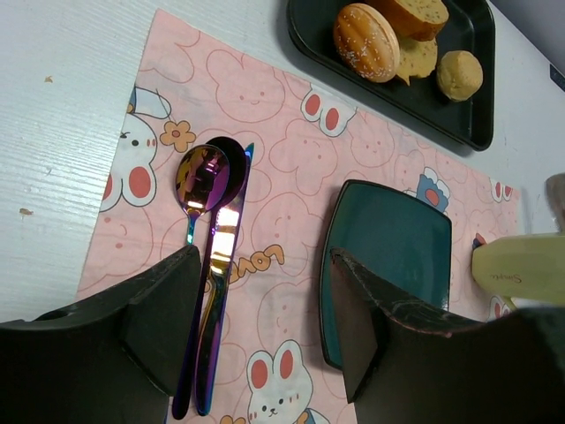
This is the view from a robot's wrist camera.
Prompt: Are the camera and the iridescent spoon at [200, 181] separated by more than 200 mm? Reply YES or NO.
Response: YES

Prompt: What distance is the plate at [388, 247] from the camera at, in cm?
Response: 35.5 cm

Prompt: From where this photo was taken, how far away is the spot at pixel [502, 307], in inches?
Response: 18.9 in

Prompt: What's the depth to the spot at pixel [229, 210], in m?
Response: 0.281 m

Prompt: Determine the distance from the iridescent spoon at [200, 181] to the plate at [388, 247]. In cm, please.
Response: 21.0 cm

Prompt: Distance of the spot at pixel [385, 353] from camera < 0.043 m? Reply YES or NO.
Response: NO

